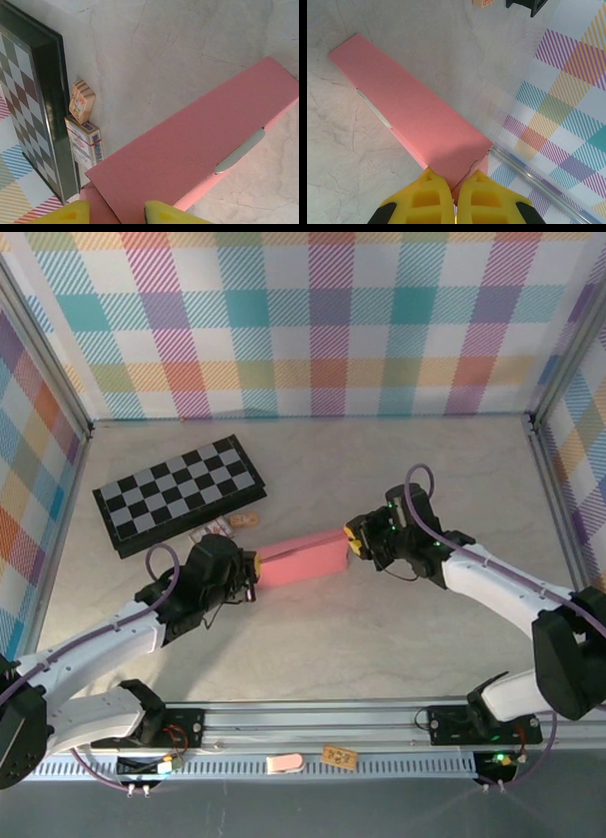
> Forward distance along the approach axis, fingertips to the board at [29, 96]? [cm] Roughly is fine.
31 cm.
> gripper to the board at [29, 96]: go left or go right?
Left.
